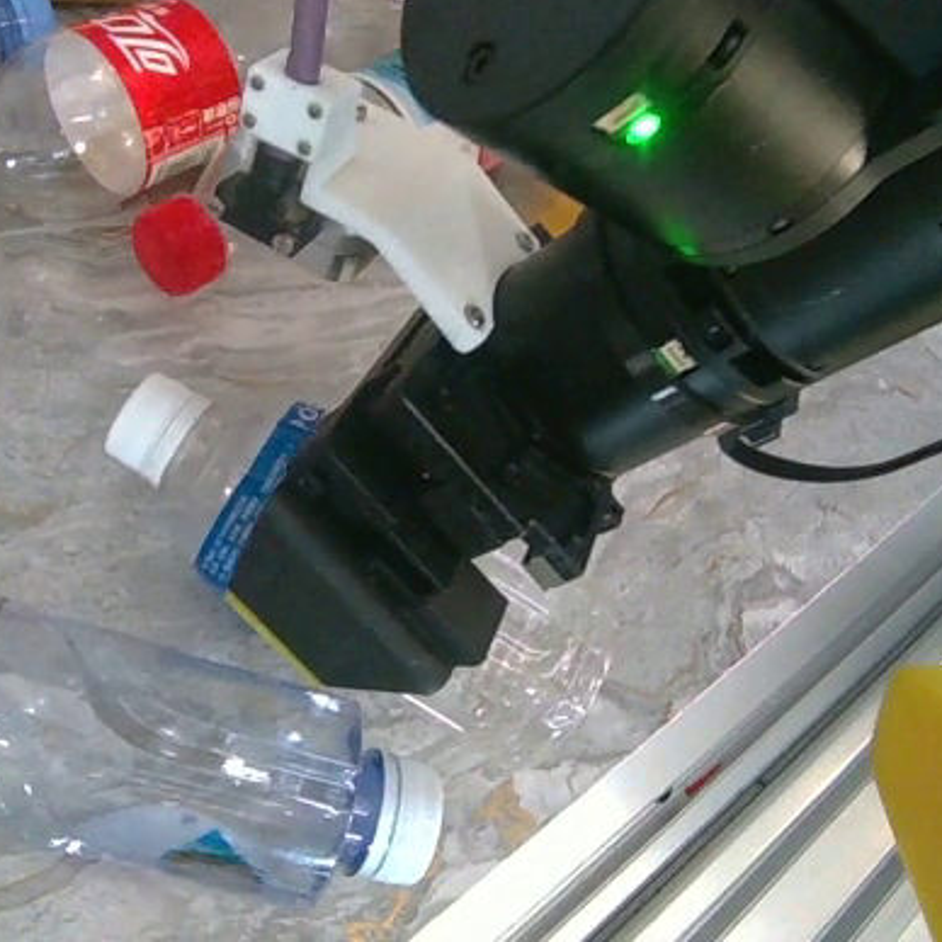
Operator: How far above or below the gripper's pointing line is the aluminium rail at 739,748 in the wrist camera image?
(a) up: 20.3 cm
(b) down: 20.3 cm
Robot: (b)
Operator: How far away from the viewer does the aluminium rail at 739,748 sit?
(a) 49.6 cm
(b) 71.8 cm
(c) 34.3 cm
Robot: (c)
Operator: how much to nudge the hand left or right for the aluminium rail at 739,748
(a) left: 12.5 cm
(b) right: 12.5 cm
Robot: (b)
